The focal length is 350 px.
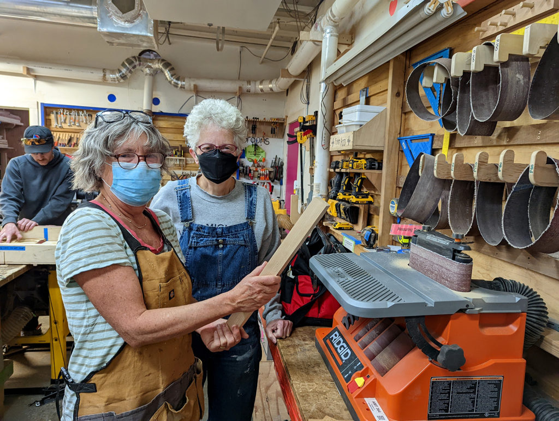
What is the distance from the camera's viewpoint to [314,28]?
3596 mm

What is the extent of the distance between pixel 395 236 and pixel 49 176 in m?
3.14

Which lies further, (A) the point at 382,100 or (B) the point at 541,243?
(A) the point at 382,100

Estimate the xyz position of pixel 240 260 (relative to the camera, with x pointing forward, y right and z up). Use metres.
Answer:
(1.47, -0.17, -0.21)

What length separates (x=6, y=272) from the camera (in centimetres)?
222

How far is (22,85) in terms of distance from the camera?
572 cm

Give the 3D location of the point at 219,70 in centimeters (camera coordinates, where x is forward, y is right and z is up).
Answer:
(621, -107, 252)

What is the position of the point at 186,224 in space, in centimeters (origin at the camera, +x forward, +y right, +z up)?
(144, -38, -6)

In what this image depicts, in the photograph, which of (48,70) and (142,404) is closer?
(142,404)

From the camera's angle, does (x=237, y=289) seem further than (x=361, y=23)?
No

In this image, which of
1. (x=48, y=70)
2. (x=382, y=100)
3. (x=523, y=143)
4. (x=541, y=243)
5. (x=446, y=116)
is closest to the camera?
(x=541, y=243)

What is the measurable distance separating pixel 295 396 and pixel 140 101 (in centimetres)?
622

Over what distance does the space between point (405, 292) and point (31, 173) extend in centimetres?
357

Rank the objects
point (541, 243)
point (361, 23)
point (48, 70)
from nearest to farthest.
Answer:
point (541, 243) → point (361, 23) → point (48, 70)

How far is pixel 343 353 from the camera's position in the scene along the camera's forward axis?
3.67 ft

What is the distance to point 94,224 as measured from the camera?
916mm

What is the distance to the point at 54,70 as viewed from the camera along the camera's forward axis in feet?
18.4

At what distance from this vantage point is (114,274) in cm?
90

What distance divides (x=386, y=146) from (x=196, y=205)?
53.8 inches

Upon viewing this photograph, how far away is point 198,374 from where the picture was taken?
1287 millimetres

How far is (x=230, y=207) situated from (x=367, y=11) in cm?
244

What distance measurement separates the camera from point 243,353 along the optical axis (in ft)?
4.86

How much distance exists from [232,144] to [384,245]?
130 centimetres
